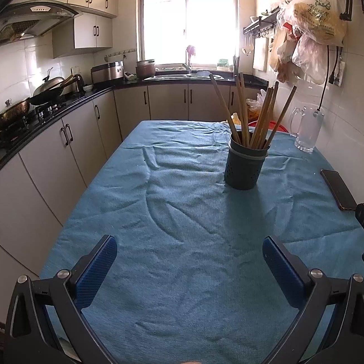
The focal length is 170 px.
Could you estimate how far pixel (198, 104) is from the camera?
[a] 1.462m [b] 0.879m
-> a
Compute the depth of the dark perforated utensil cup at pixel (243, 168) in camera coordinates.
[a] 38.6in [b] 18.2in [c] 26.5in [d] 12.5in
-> d
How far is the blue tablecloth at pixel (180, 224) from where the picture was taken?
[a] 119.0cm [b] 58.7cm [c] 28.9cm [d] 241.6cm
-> c
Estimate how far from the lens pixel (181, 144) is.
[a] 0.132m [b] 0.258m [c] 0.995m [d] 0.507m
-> d
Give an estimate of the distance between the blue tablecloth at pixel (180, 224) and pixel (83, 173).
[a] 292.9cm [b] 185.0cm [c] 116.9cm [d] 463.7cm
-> c
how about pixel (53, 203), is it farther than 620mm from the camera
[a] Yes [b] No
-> a
